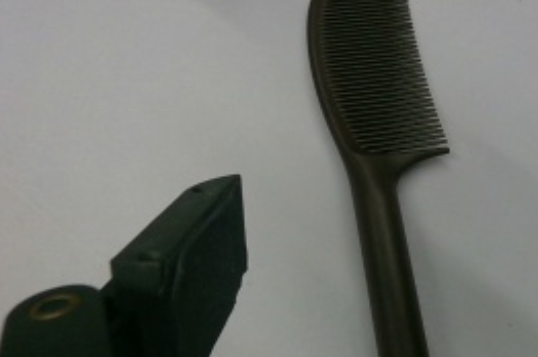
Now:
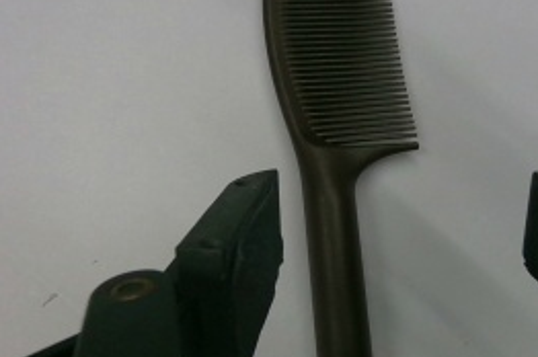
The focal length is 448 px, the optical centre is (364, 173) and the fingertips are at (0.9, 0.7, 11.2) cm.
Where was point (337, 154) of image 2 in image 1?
[379, 161]
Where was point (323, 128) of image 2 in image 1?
[364, 138]
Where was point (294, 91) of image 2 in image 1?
[337, 108]
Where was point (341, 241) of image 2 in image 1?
[390, 240]
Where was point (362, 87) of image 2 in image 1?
[395, 103]
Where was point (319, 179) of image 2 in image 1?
[365, 185]
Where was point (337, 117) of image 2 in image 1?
[376, 129]
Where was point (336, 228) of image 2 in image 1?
[383, 224]
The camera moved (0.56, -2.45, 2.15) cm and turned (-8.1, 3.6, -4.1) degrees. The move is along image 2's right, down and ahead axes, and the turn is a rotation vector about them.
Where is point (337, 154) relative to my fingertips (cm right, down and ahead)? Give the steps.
In image 1: (379, 161)
Lens distortion: small
Corrected for the turn = (379, 161) rotated by (8.1, -3.6, 4.1) degrees = (354, 97)
Shift in y = 97 - 154 = -57 px
Pixels from centre = 97 - 173 = -76 px
Depth = (focal length × move down - pixels from centre × move ahead) / shift = (448 × (-2.45) - (-76) × 2.15) / (-57) = (-1097.6 - (-163.4)) / (-57) = -934.2 / (-57) = 16.4 cm
Right of the camera = (x - centre x) × depth / focal length = (337 - 364) × 16.4 / 448 = -1.0 cm
Down from the camera = (y - centre y) × depth / focal length = (154 - 173) × 16.4 / 448 = -0.7 cm
Offset = (right, down, depth) - fingertips = (-1.0, -0.7, 16.4) - (0.9, 0.7, 11.2) = (-1.9, -1.4, 5.2) cm
Would the fingertips close on that exact spot? no
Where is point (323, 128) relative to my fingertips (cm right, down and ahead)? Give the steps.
In image 1: (364, 138)
Lens distortion: small
Corrected for the turn = (364, 138) rotated by (8.1, -3.6, 4.1) degrees = (340, 72)
Shift in y = 72 - 128 = -56 px
Pixels from centre = 72 - 173 = -101 px
Depth = (focal length × move down - pixels from centre × move ahead) / shift = (448 × (-2.45) - (-101) × 2.15) / (-56) = (-1097.6 - (-217.15)) / (-56) = -880.45 / (-56) = 15.7 cm
Right of the camera = (x - centre x) × depth / focal length = (323 - 364) × 15.7 / 448 = -1.4 cm
Down from the camera = (y - centre y) × depth / focal length = (128 - 173) × 15.7 / 448 = -1.6 cm
Offset = (right, down, depth) - fingertips = (-1.4, -1.6, 15.7) - (0.9, 0.7, 11.2) = (-2.3, -2.3, 4.5) cm
Would the fingertips close on that exact spot? no
